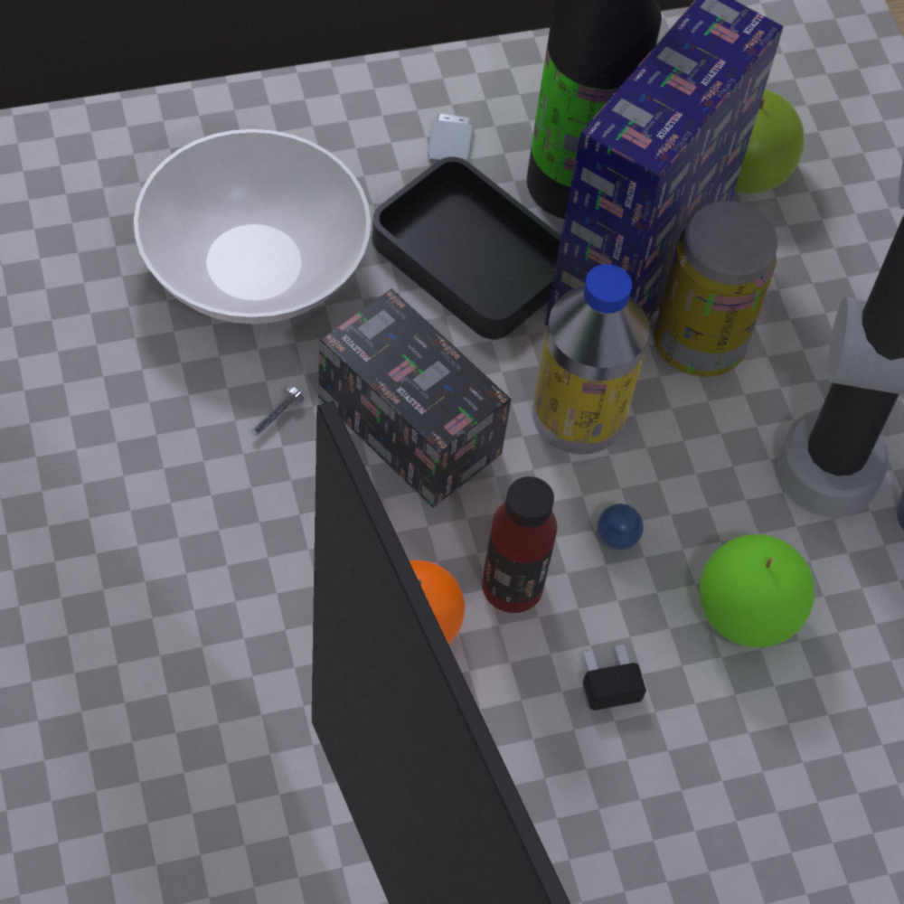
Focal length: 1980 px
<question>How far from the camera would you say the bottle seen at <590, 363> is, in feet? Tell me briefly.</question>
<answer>It's about 4.3 ft away.</answer>
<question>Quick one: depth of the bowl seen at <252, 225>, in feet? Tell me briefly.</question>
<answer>4.9 ft from the camera.</answer>
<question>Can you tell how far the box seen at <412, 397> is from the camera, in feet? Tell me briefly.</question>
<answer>That's 4.4 ft.</answer>
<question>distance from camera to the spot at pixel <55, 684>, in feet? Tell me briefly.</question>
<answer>4.2 ft from the camera.</answer>
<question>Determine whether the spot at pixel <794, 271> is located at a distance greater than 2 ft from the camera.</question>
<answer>yep</answer>
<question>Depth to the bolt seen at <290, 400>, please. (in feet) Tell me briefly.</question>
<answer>Looks like 4.6 ft.</answer>
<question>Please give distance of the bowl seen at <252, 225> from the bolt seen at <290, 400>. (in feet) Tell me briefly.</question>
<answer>0.5 ft or so.</answer>
